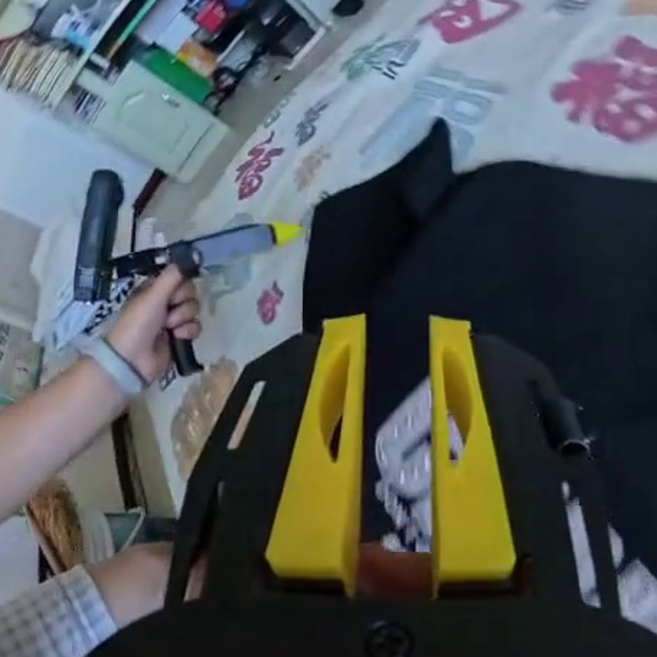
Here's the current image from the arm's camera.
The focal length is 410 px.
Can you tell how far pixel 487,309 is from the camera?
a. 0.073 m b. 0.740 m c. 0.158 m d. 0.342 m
d
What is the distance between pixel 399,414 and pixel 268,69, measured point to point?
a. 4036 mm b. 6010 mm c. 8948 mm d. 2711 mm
d
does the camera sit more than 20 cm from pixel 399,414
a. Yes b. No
a
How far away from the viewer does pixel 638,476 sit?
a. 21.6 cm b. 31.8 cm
a
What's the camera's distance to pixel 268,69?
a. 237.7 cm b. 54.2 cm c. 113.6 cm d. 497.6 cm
a
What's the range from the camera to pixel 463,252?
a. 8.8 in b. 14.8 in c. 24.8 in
b
